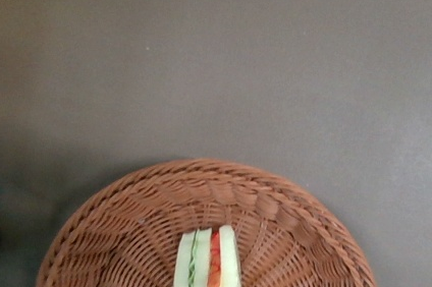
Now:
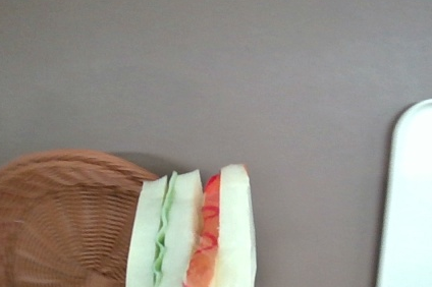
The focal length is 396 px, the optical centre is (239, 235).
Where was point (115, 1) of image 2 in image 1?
[353, 31]
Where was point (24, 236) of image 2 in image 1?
[140, 240]
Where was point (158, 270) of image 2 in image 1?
moved
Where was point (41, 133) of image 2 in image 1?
[206, 135]
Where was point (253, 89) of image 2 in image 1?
out of view
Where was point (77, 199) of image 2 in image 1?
[224, 221]
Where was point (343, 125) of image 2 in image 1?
out of view
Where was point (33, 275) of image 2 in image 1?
[130, 286]
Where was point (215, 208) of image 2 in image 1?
moved
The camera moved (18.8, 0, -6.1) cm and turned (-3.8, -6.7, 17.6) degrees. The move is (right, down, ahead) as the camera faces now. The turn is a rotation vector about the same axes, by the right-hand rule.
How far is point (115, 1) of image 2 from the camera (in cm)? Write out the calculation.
Same point in image 1: (353, 31)
Lens distortion: small
With the camera's turn undone = (353, 31) rotated by (3.8, 6.7, -17.6) degrees = (333, -45)
Parallax in x = 333 - 115 = 218 px
Pixels from centre = 333 - 239 = 94 px
Depth = (focal length × move right - pixels from centre × move ahead) / parallax = (396 × 18.8 - 94 × (-6.1)) / 218 = (7444.8 - (-573.4)) / 218 = 8018.2 / 218 = 36.8 cm
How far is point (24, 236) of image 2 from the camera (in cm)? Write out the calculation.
Same point in image 1: (140, 240)
Lens distortion: small
With the camera's turn undone = (140, 240) rotated by (3.8, 6.7, -17.6) degrees = (189, 236)
Parallax in x = 189 - 24 = 165 px
Pixels from centre = 189 - 239 = -50 px
Depth = (focal length × move right - pixels from centre × move ahead) / parallax = (396 × 18.8 - (-50) × (-6.1)) / 165 = (7444.8 - 305) / 165 = 7139.8 / 165 = 43.3 cm
